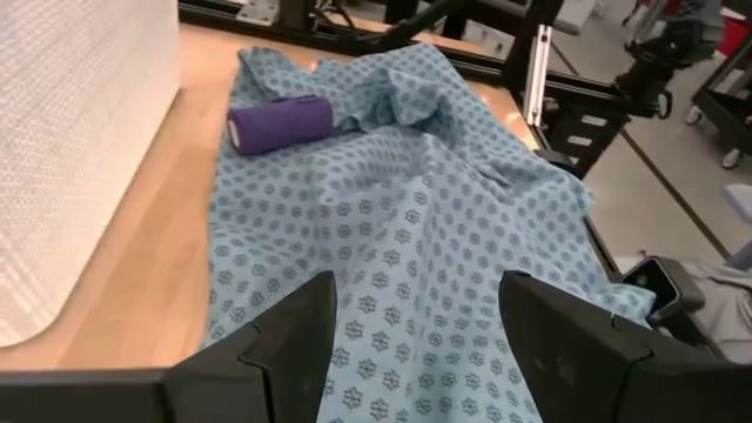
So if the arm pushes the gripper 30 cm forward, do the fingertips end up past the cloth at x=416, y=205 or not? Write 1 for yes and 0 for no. 1
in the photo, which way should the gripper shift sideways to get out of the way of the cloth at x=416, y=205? Left.
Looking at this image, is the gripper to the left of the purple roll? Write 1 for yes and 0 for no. 0
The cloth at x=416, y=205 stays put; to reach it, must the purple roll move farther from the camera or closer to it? Closer.
